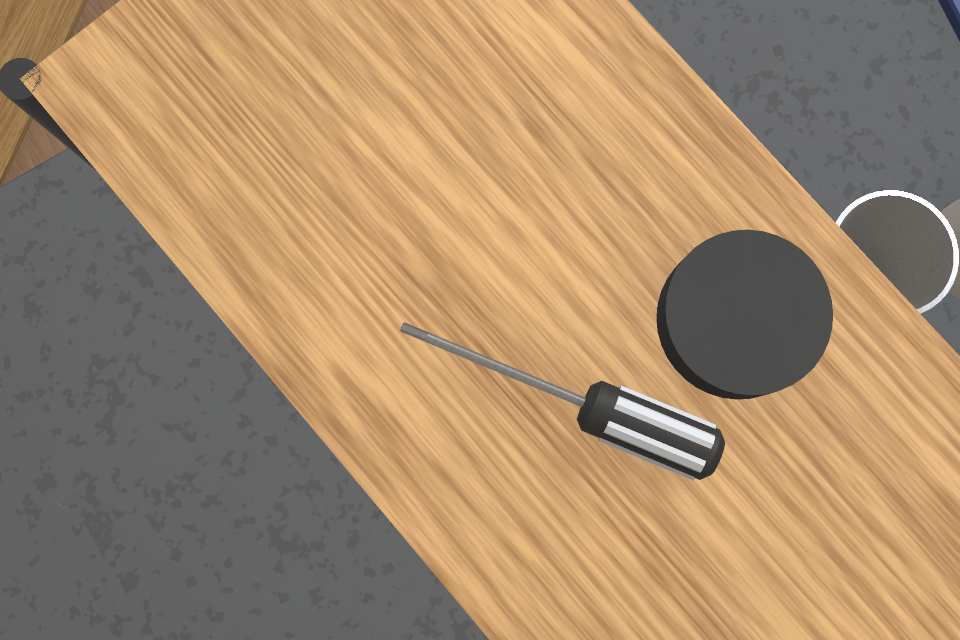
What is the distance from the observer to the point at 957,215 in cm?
68.4

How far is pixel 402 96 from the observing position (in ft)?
1.384

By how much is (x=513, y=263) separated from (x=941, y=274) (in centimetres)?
34.2

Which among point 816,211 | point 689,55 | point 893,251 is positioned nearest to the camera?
point 816,211

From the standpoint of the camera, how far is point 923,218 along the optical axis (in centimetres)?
64.2

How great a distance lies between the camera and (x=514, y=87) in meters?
0.423

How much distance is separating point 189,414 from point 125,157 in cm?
31.8

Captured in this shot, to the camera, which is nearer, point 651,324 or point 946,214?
point 651,324

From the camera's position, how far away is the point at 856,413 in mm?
405

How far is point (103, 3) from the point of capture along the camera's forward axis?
60.91 inches

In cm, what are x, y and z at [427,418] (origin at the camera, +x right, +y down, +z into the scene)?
(-2.0, 3.7, 40.3)

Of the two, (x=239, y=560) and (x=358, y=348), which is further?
(x=239, y=560)

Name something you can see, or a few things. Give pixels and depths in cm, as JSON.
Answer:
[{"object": "cap", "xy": [744, 315], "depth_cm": 38.9}]

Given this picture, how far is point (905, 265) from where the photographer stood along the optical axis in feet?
2.231

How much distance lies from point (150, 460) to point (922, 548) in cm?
48.2

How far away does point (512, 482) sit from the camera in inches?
15.75

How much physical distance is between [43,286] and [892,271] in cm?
55.3

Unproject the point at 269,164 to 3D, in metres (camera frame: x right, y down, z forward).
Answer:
(-0.081, -0.060, 0.417)
